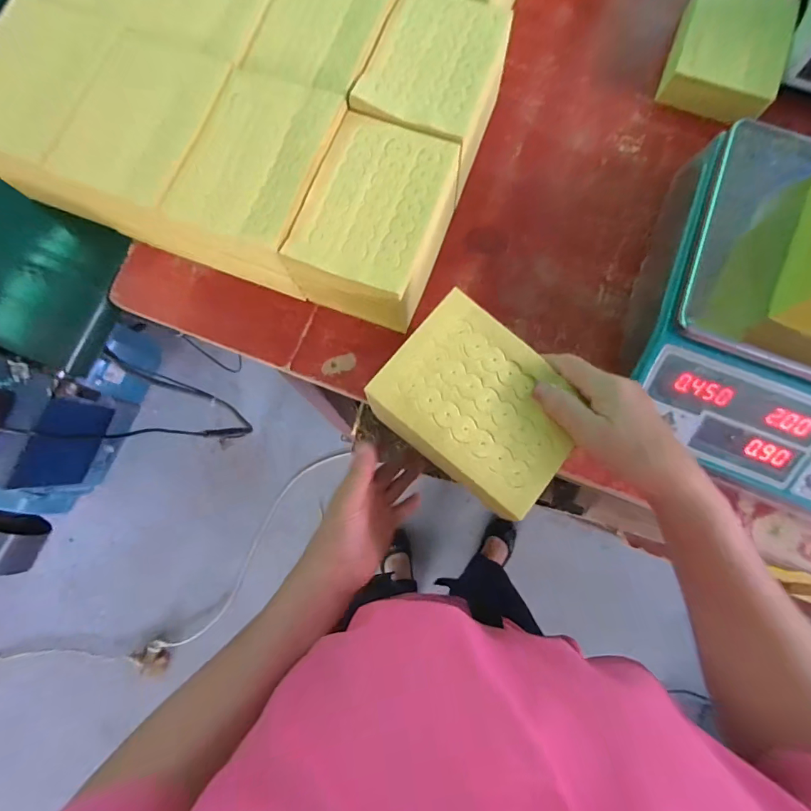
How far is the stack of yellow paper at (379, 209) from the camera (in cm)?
42.4
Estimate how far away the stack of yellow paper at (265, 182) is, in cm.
43.3
